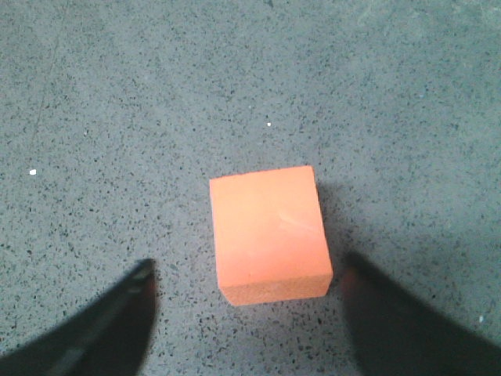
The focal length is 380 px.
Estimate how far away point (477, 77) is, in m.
0.315
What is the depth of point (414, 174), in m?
0.279
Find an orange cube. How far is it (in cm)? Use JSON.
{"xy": [272, 251], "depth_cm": 19.9}
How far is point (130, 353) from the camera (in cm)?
8.9
